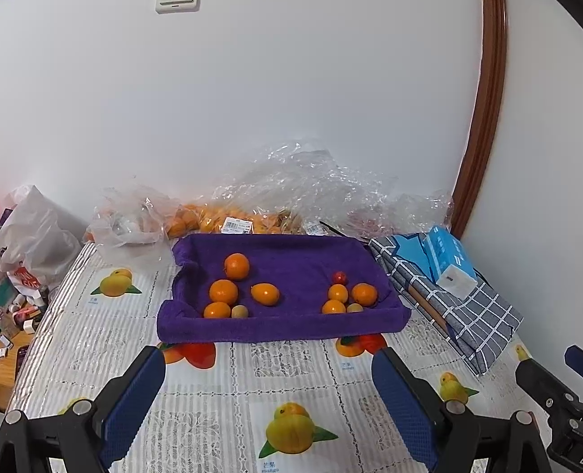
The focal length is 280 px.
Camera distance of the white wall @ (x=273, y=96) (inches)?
21.3
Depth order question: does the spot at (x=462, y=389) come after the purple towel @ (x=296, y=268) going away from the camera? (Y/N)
N
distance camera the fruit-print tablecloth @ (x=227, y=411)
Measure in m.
0.249
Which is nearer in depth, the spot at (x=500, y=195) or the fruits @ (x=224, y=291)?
fruits @ (x=224, y=291)
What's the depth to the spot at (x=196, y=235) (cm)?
47.5
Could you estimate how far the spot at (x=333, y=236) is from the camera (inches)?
21.7
